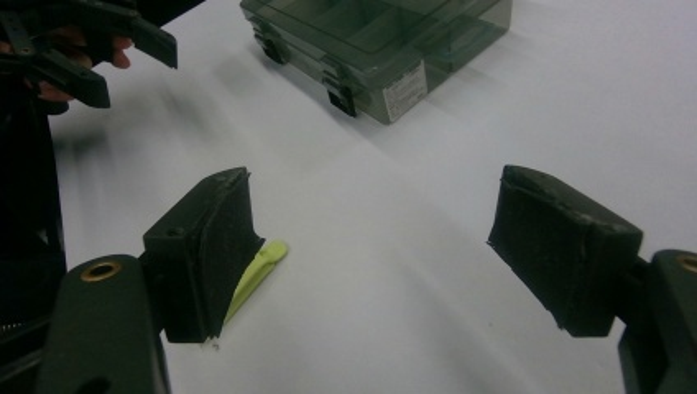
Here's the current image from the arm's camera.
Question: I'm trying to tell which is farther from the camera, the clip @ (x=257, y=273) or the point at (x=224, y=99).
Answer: The point at (x=224, y=99) lies farther out.

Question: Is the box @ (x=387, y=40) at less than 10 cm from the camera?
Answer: No

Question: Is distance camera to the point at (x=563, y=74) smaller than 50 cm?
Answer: Yes

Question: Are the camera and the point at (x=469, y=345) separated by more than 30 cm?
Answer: No

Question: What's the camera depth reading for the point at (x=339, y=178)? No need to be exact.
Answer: It's about 23 cm away.

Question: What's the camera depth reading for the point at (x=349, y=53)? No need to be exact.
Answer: Looks like 23 cm.

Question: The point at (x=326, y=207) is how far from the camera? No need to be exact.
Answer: Roughly 22 cm.

